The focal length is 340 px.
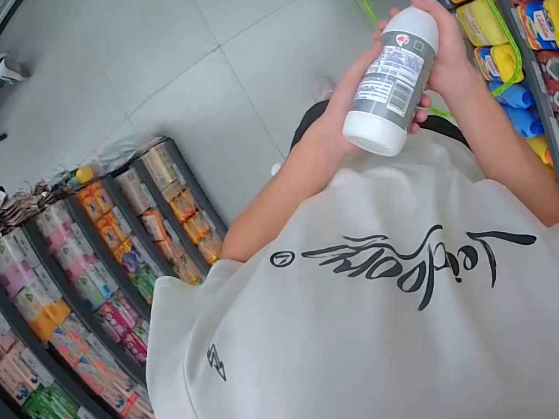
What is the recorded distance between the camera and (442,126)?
544mm

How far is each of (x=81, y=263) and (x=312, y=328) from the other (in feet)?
3.162

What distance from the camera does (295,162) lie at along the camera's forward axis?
1.385ft

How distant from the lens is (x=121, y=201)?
1175mm

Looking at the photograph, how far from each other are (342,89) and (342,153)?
81 millimetres

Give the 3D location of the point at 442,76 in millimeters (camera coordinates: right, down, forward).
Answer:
(194, -163, 353)

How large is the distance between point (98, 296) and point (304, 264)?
922 millimetres

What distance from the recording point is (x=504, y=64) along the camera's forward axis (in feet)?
2.970

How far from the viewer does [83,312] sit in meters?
0.858

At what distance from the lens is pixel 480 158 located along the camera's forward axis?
1.214 feet

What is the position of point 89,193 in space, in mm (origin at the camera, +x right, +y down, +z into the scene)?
(-665, -42, 1033)

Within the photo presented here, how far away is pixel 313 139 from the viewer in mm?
404

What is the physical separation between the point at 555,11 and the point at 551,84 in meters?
0.291

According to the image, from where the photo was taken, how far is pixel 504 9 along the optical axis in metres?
0.723

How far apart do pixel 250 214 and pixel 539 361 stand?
372 mm

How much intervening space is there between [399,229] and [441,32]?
0.833 ft

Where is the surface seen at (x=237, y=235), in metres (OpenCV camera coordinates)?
(-0.057, 0.034, 0.448)

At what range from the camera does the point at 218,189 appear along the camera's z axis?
5.287 ft
